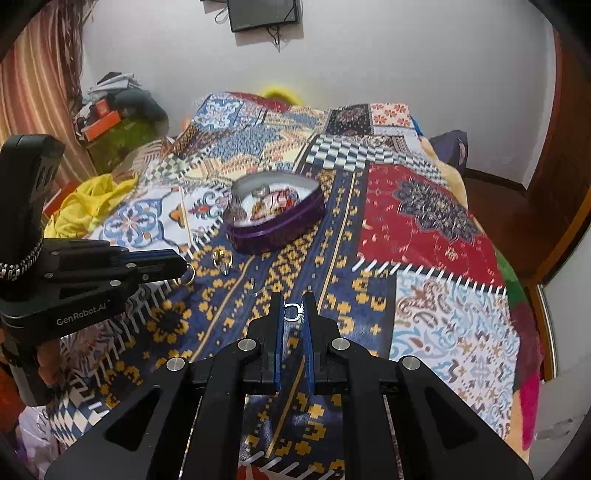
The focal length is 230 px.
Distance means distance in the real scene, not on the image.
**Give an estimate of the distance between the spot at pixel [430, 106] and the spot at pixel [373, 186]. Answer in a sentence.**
It's about 136.4 cm.

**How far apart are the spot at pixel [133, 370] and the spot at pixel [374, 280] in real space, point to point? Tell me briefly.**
Approximately 19.8 cm.

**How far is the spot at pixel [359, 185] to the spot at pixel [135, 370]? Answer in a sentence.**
My estimate is 29.1 cm.

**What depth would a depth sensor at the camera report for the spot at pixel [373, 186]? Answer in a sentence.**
Its depth is about 24.8 cm.

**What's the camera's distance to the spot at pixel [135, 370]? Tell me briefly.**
Close to 12.4 cm.

